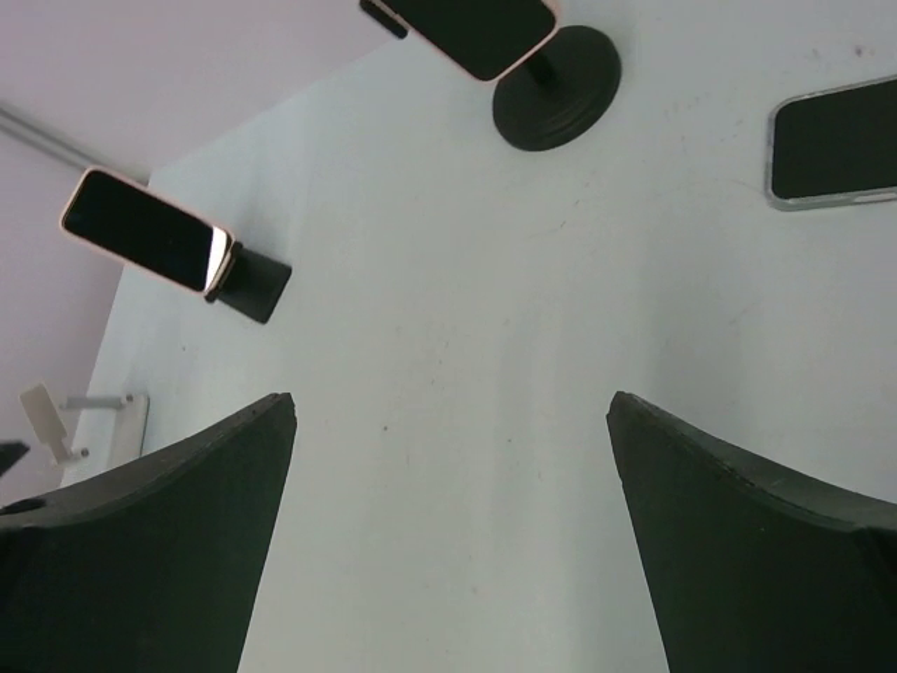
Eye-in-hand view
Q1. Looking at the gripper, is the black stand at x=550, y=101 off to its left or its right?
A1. Hmm, right.

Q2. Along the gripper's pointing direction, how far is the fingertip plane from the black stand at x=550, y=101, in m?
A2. Approximately 0.343 m.

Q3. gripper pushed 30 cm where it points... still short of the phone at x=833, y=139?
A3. no

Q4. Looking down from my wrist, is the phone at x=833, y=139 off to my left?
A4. no

